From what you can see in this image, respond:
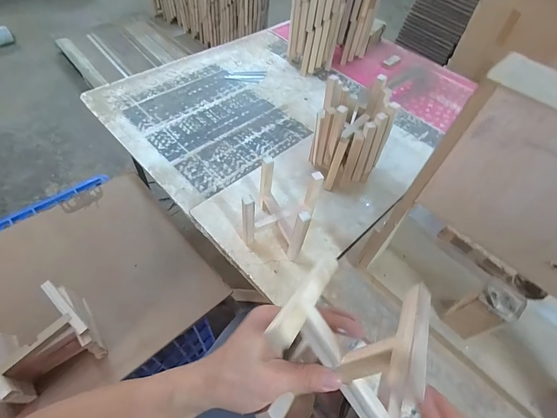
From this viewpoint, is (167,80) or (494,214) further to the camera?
(167,80)

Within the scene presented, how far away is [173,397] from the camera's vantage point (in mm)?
280

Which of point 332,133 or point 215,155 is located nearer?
point 332,133

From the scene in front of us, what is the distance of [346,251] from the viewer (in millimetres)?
645

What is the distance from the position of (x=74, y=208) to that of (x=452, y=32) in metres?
2.392

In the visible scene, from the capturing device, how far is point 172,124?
33.41 inches

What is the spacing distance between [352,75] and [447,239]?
2.259 feet

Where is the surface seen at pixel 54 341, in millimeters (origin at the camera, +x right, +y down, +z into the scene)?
(-450, 267, 604)

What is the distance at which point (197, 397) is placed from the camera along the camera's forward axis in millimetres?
272

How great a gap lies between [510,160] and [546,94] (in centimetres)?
6.6

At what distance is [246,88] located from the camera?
3.181 feet

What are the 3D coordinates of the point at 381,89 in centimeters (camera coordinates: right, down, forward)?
(21.5, -25.1, 63.0)

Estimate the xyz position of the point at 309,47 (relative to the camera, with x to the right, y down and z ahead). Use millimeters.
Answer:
(98, -513, 953)

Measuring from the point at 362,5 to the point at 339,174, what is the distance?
599 millimetres

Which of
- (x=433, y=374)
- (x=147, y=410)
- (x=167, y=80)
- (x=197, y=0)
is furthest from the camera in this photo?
(x=197, y=0)

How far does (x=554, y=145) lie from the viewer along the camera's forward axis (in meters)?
0.280

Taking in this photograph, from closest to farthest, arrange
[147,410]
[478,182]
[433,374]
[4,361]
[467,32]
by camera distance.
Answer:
[147,410] < [478,182] < [433,374] < [4,361] < [467,32]

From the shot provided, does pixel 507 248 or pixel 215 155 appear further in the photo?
pixel 215 155

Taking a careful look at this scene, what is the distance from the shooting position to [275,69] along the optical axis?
1.048 metres

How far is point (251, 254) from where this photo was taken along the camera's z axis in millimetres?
619

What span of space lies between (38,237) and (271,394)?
92.6cm

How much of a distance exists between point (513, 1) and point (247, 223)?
1.134 metres

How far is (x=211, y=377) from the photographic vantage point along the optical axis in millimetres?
274
